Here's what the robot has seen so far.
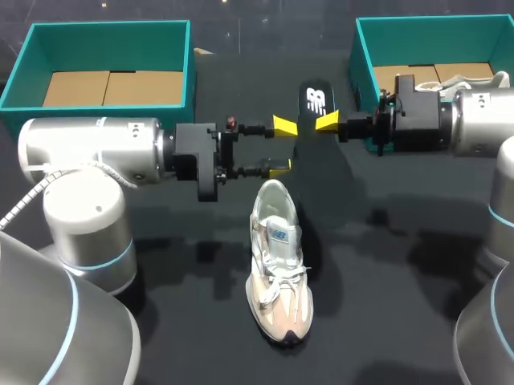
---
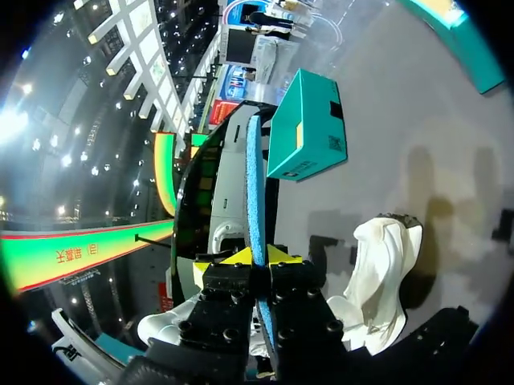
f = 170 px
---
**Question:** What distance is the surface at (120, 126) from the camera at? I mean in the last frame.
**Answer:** 3.99 m

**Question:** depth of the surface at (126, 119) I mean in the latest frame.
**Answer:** 4.15 m

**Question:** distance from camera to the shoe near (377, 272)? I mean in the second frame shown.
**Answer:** 0.18 m

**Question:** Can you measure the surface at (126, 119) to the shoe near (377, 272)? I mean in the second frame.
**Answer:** 6.63 m

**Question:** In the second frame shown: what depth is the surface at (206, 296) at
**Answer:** 0.07 m

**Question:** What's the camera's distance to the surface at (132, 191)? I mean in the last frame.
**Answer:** 5.01 m

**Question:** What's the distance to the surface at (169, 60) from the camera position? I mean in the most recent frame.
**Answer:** 5.18 m

